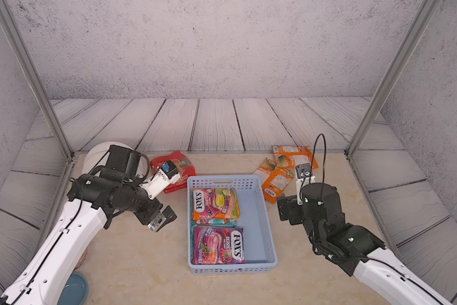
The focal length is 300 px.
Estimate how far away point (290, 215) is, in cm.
71.0
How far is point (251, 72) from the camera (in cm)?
99.7
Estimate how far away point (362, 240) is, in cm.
53.9
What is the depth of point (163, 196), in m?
1.092
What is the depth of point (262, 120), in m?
1.149
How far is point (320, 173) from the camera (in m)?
1.159
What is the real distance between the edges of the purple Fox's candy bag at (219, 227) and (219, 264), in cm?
11.3
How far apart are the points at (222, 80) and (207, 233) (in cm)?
51.4
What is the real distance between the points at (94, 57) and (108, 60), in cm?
4.2
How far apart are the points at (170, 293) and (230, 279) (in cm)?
18.1
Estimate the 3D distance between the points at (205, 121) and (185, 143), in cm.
14.8
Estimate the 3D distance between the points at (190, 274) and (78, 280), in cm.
32.6
